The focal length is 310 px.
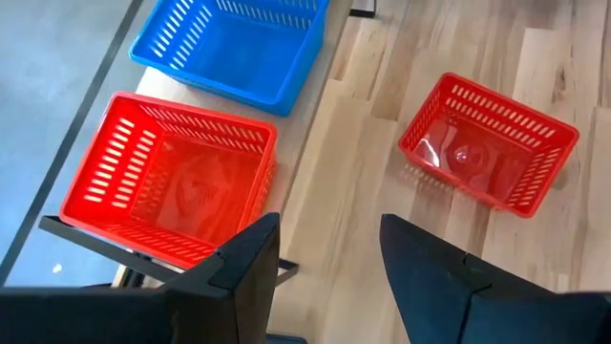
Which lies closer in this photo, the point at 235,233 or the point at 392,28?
the point at 235,233

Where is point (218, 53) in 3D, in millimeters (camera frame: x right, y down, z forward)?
(-95, -128, 324)

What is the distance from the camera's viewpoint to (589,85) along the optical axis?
1.283 feet

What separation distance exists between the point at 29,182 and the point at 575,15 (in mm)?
2157

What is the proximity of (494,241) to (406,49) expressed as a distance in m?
0.288

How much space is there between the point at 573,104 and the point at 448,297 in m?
0.460

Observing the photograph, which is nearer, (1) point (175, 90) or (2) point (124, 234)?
(2) point (124, 234)

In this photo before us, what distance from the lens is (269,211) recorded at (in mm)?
268

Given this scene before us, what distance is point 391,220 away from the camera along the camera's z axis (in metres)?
0.098

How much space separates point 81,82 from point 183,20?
1.814m

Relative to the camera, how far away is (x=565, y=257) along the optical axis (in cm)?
34.5

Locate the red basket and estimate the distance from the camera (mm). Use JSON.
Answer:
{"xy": [168, 182], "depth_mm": 292}

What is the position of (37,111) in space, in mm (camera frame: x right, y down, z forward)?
(-1490, -351, 1686)

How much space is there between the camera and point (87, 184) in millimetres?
253

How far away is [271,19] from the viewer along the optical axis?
31.4 centimetres

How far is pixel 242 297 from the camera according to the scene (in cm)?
6.1

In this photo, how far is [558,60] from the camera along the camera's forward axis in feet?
1.336

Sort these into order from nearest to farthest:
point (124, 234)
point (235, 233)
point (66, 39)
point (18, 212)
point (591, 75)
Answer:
point (124, 234) < point (235, 233) < point (591, 75) < point (18, 212) < point (66, 39)
